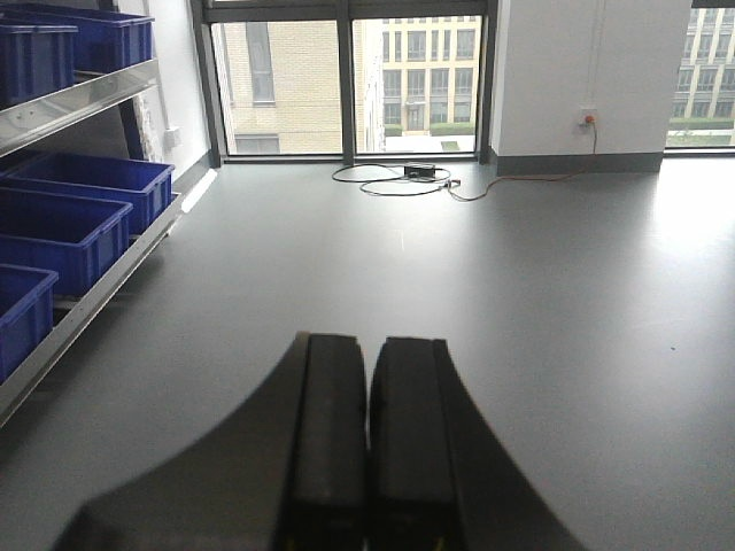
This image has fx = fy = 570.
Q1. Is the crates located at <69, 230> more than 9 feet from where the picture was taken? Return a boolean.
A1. False

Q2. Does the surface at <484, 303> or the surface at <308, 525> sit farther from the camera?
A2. The surface at <484, 303>.

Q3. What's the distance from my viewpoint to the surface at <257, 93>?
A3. 11 feet.

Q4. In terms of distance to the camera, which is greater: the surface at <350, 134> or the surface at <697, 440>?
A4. The surface at <350, 134>.

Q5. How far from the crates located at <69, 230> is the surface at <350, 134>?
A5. 6 feet.

